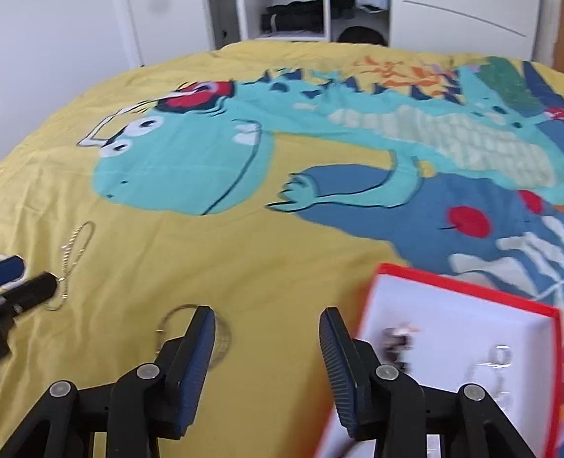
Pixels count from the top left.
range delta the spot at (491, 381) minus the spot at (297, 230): -13 cm
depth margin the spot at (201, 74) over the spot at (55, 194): 34 cm
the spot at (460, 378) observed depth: 20 cm
